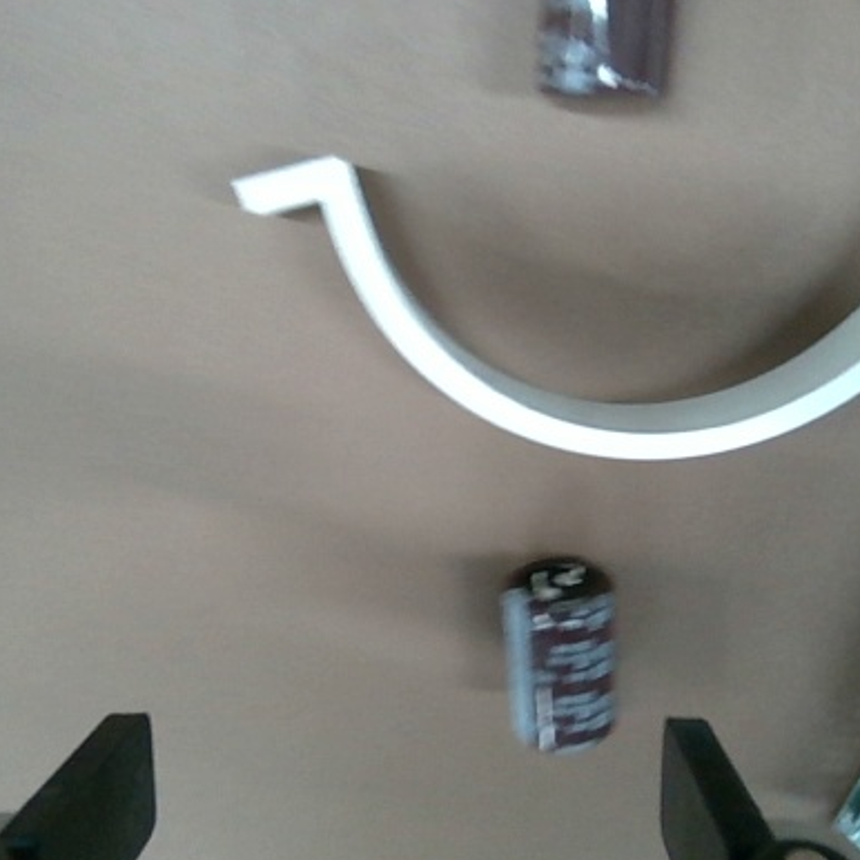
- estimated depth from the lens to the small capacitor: 23 cm.
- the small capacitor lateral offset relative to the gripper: 4 cm right.
